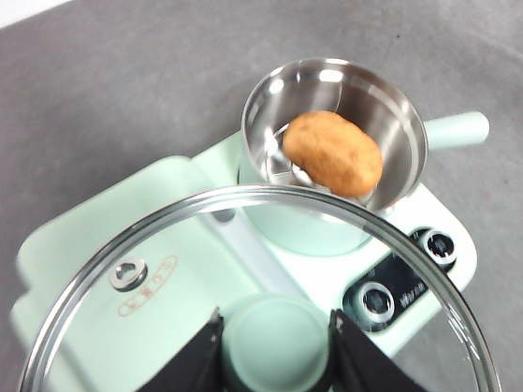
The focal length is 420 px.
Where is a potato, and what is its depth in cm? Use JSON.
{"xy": [333, 152], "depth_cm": 35.1}
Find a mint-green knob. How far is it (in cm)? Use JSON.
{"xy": [275, 343], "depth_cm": 10.5}
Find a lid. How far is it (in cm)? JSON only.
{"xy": [251, 318], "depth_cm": 10.8}
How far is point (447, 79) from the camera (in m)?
0.586
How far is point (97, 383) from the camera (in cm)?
30.5
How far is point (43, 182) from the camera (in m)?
0.450
